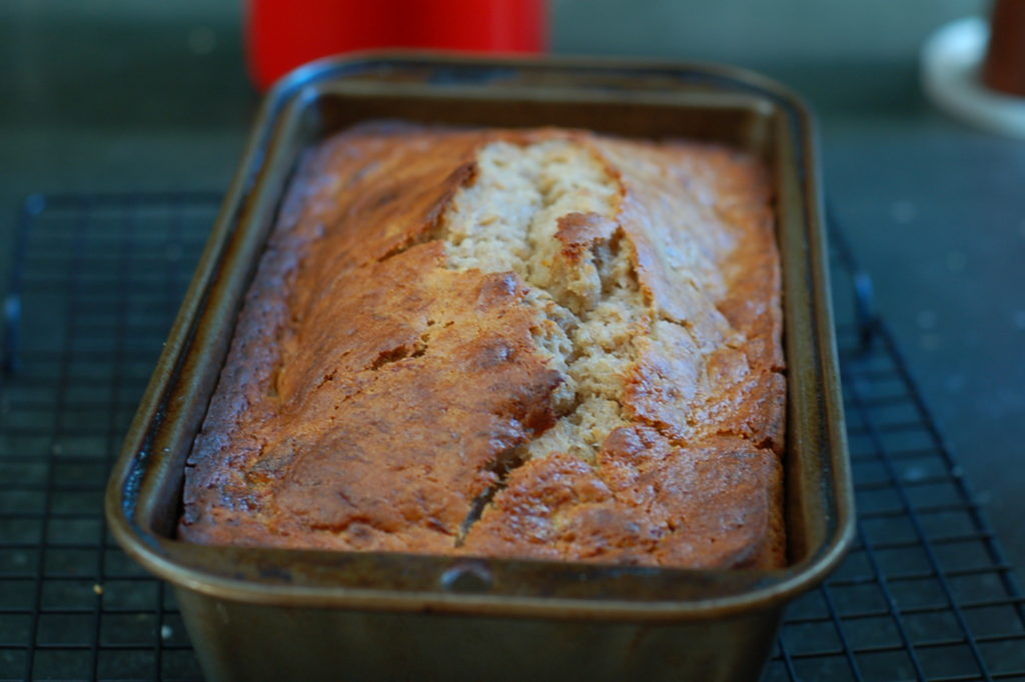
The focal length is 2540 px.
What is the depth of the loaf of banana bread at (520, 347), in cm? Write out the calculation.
Endpoints: (208, 404), (787, 404)
Real size ≈ 11.0 cm
Size in pixels = 787 - 208 = 579 px
Distance = focal length * real size / size in pixels = 2540 * 11.0 / 579 = 48.3 cm
